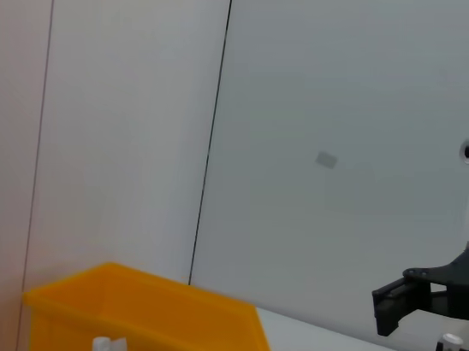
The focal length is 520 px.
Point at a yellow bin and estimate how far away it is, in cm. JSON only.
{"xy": [145, 314], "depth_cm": 57.3}
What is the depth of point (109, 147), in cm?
63.6
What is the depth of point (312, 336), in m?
0.760
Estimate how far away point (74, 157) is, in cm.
58.6
